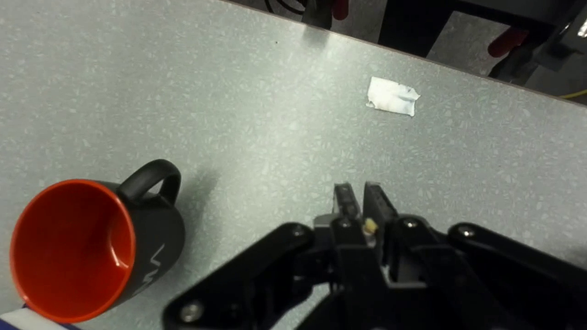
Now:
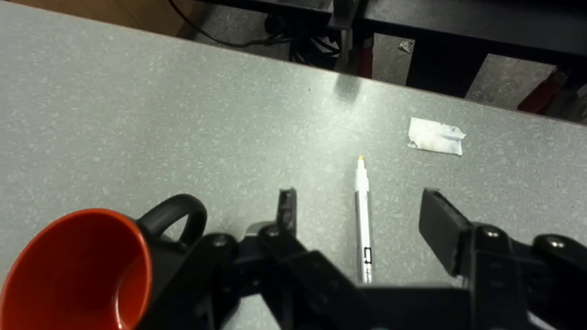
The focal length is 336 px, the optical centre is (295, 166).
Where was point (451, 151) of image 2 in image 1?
[405, 111]
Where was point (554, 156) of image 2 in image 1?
[494, 118]
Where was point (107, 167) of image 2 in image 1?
[84, 119]
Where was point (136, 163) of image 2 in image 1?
[111, 116]
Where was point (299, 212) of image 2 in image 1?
[265, 167]
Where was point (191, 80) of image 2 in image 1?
[157, 27]
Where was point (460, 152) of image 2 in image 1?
[412, 113]
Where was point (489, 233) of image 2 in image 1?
on the gripper
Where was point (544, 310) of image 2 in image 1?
on the gripper
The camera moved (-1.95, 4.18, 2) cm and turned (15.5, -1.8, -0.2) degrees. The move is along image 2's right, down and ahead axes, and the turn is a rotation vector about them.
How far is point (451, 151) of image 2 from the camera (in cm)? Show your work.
In image 1: (405, 111)
Lens distortion: small
Corrected for the turn = (405, 111) rotated by (-15.5, 1.8, 0.2) degrees = (416, 203)
Shift in y = 203 − 151 = 52 px
Pixels from centre = 203 − 166 = 37 px
Depth = (focal length × move down − pixels from centre × move ahead) ÷ shift = (336 × 4.18 − 37 × 2) ÷ 52 = (1404.48 − 74) ÷ 52 = 1330.48 ÷ 52 = 25.6 cm
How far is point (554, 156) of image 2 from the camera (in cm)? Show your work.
In image 1: (494, 118)
Lens distortion: small
Corrected for the turn = (494, 118) rotated by (-15.5, 1.8, 0.2) degrees = (508, 210)
Shift in y = 210 − 156 = 54 px
Pixels from centre = 210 − 166 = 44 px
Depth = (focal length × move down − pixels from centre × move ahead) ÷ shift = (336 × 4.18 − 44 × 2) ÷ 54 = (1404.48 − 88) ÷ 54 = 1316.48 ÷ 54 = 24.4 cm
